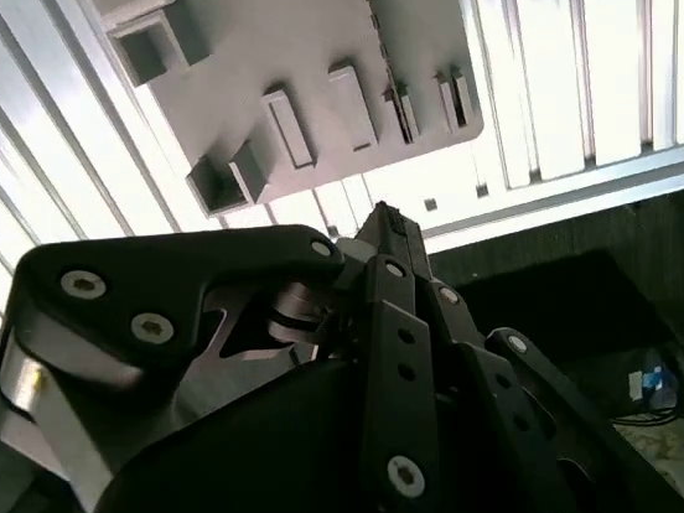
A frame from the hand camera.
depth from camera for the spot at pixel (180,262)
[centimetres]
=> Approximately 9.1 cm.
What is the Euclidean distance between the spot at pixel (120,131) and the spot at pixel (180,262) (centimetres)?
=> Approximately 31.6 cm.
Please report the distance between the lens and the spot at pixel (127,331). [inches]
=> Approximately 2.9 in.
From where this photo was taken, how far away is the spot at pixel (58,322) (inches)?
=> Approximately 2.8 in.
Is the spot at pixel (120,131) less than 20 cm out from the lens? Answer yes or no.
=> No.
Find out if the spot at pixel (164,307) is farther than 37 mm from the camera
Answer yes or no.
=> Yes.
